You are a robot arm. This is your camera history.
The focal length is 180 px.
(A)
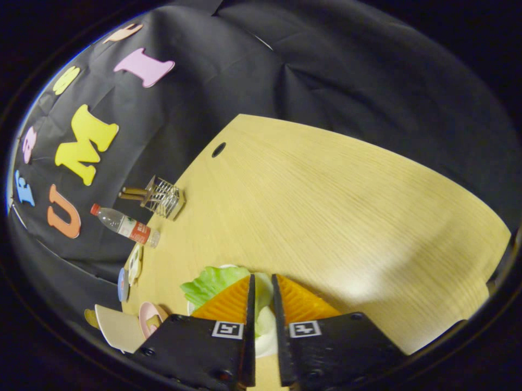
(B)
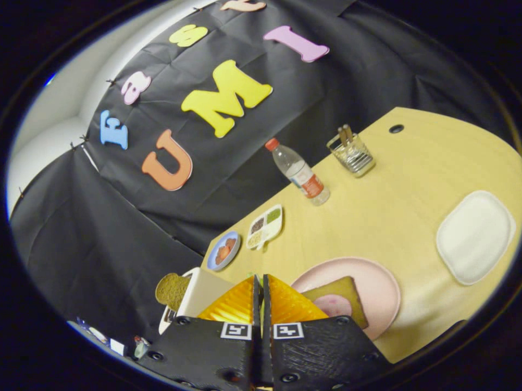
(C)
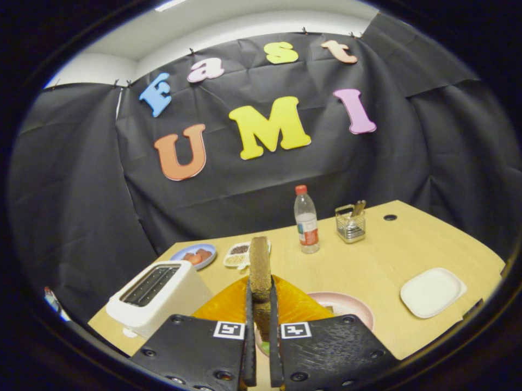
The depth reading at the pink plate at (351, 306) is 22cm.
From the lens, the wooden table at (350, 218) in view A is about 14cm away.
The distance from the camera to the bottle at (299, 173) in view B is 43cm.
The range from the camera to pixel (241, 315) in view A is 8cm.
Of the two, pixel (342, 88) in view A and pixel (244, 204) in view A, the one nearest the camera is pixel (244, 204) in view A.
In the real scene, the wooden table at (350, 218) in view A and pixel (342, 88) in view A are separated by 67cm, point to point.
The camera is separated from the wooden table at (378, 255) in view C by 37cm.
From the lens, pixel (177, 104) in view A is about 57cm away.
